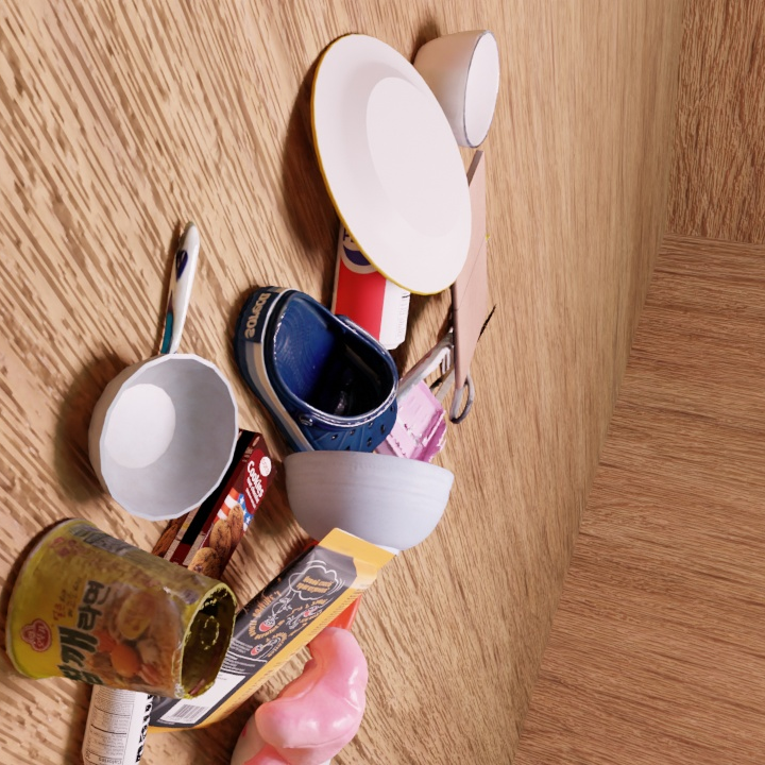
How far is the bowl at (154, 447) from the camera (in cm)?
61.7
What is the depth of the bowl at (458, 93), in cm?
99.1
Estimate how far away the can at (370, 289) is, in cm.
88.5
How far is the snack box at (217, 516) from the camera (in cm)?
73.5
